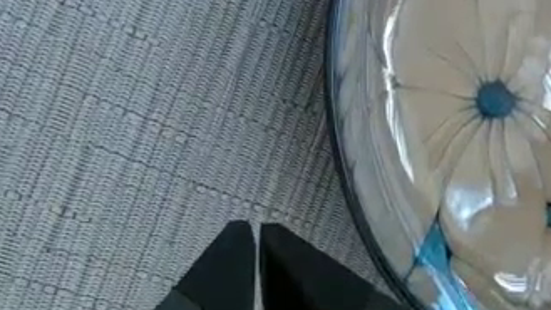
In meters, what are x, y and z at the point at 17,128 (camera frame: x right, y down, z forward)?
(-0.071, -0.007, 0.141)

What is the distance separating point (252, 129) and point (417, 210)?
6.4 cm

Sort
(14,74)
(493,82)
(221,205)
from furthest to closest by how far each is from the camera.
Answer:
1. (493,82)
2. (221,205)
3. (14,74)

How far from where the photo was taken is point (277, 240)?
0.094 meters

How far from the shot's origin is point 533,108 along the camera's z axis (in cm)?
21.7

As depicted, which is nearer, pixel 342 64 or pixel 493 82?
pixel 342 64

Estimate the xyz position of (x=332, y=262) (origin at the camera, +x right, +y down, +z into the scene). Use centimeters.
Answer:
(0.9, 1.7, 8.6)

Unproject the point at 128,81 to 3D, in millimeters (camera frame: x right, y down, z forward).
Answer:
(-43, -21, 155)

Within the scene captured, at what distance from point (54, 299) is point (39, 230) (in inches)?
0.81

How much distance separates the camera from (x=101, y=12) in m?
0.150

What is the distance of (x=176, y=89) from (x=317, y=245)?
72 millimetres

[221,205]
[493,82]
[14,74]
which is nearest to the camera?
[14,74]

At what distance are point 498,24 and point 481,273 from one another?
91 millimetres

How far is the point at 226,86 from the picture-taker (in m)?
0.168

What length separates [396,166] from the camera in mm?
184

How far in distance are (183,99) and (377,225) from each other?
0.073m

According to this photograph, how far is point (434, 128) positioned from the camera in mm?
195

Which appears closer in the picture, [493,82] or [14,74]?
[14,74]

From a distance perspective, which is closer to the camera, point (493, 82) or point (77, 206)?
point (77, 206)

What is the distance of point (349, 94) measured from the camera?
6.65 inches

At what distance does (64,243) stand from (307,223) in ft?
0.260

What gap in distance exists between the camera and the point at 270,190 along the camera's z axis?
17.7 centimetres

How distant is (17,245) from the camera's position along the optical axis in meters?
0.143
